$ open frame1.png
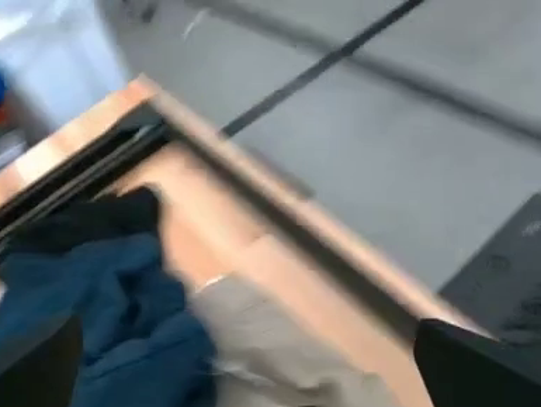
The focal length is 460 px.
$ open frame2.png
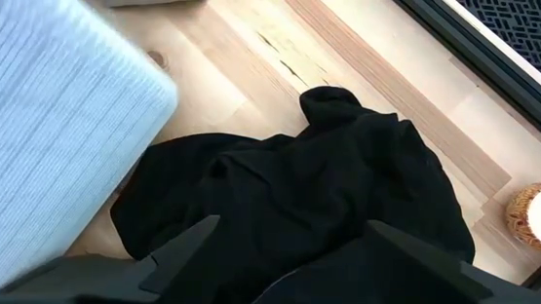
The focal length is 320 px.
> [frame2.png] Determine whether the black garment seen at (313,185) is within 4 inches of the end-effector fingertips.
no
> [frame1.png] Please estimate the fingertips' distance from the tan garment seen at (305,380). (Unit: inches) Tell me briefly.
Approximately 8.9 inches.
